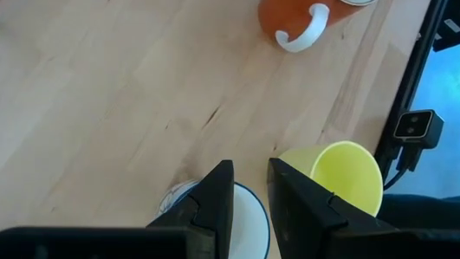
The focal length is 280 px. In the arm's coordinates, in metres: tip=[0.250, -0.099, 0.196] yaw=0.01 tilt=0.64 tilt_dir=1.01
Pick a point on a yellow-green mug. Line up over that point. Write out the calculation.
Yellow-green mug: at (339, 164)
Going straight down, the gripper lands at: (155, 171)
Error right in the picture ≈ 0.181 m
Error up in the picture ≈ 0.007 m
Picture right, in the arm's axes = (cos(yaw), sin(yaw)) = (cos(0.01), sin(0.01)) = (1.000, 0.010)
Picture up, in the arm's axes = (-sin(yaw), cos(yaw)) = (-0.010, 1.000)
Move = error right × picture right + error up × picture up = 0.181 × (1.000, 0.010) + 0.007 × (-0.010, 1.000) = (0.181, 0.009) m
New position = tip + move = (0.250, -0.099) + (0.181, 0.009) = (0.431, -0.090) m
Length of the move = √(0.181² + 0.009²) = 0.181 m
Lined up before moving (within 0.02 m)? 0.181 ≥ 0.02, so no
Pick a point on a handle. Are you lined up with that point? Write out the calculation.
Handle: at (320, 11)
Going straight down, the gripper lands at: (155, 171)
Error right in the picture ≈ 0.129 m
Error up in the picture ≈ 0.149 m
Picture right, in the arm's axes = (cos(yaw), sin(yaw)) = (cos(0.01), sin(0.01)) = (1.000, 0.010)
Picture up, in the arm's axes = (-sin(yaw), cos(yaw)) = (-0.010, 1.000)
Move = error right × picture right + error up × picture up = 0.129 × (1.000, 0.010) + 0.149 × (-0.010, 1.000) = (0.128, 0.150) m
New position = tip + move = (0.250, -0.099) + (0.128, 0.150) = (0.378, 0.051) m
Length of the move = √(0.128² + 0.150²) = 0.197 m
Lined up (within 0.02 m)? 0.197 ≥ 0.02, so no
